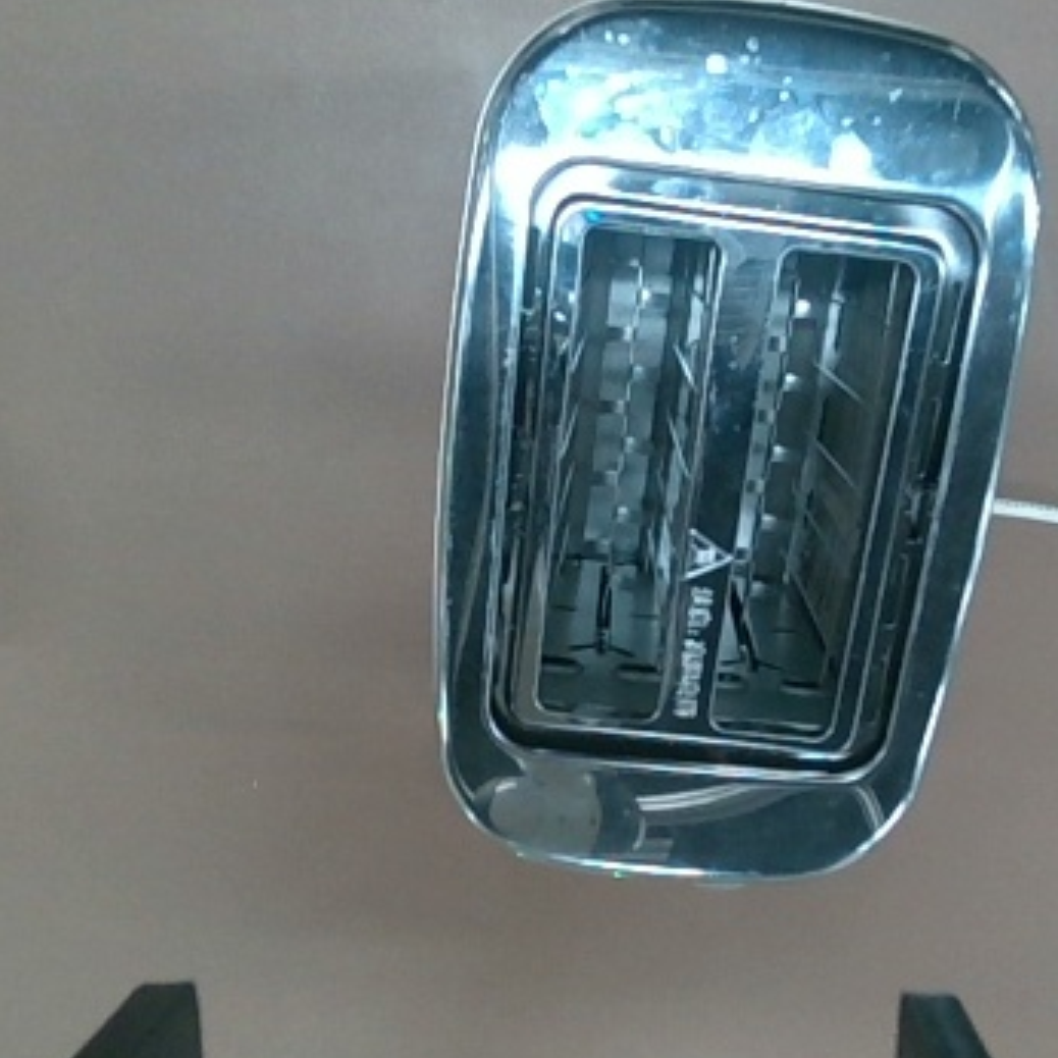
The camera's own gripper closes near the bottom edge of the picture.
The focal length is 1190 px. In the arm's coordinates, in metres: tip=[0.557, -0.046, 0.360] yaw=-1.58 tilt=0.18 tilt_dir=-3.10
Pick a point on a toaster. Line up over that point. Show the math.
Toaster: pixel (720, 542)
Where the gripper would land: (594, 481)
Error right in the image ≈ 0.039 m
Error up in the image ≈ 0.018 m (as if seen from straight overhead; perspective puts the point's pixel below the landing spot)
Image right, in the arm's axes = (cos(yaw), sin(yaw)) = (cos(-1.58), sin(-1.58)) = (-0.009, -1.000)
Image up, in the arm's axes = (-sin(yaw), cos(yaw)) = (1.000, -0.009)
Move = error right * image right + error up * image up = 0.039 * (-0.009, -1.000) + 0.018 * (1.000, -0.009) = (0.018, -0.039) m
New position = tip + move = (0.557, -0.046) + (0.018, -0.039) = (0.575, -0.085) m
Distance to move = sqrt(0.018^2 + (-0.039)^2) = 0.043 m
Lined up to begin with (within 0.02 m)? 0.043 >= 0.02, so no
